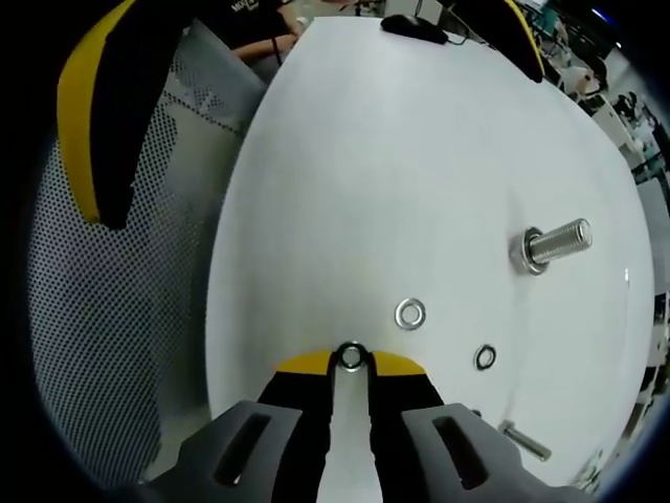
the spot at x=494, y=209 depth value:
140 millimetres
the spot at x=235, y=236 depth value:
138 millimetres
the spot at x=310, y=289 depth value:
130 millimetres
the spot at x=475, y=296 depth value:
128 millimetres
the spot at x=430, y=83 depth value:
173 millimetres
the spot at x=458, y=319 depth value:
125 millimetres
